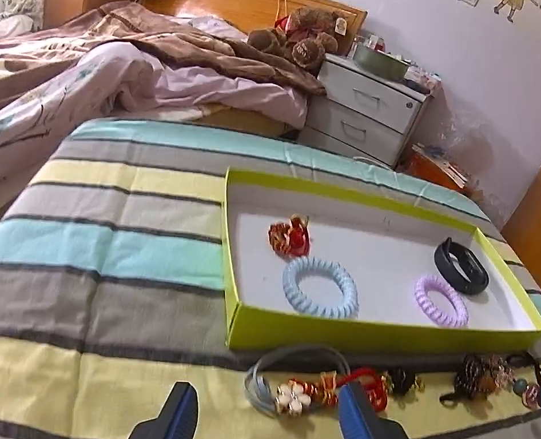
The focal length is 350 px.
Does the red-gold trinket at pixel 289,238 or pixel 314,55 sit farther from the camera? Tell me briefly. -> pixel 314,55
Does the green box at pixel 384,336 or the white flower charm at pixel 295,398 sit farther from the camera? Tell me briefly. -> the green box
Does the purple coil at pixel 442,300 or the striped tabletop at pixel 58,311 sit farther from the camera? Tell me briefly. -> the purple coil
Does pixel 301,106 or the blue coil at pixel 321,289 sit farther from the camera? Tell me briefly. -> pixel 301,106
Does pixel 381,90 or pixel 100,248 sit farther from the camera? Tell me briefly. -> pixel 381,90
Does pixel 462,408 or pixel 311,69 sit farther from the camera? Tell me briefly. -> pixel 311,69
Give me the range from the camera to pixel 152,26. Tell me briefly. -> Somewhere near 151.0 centimeters.
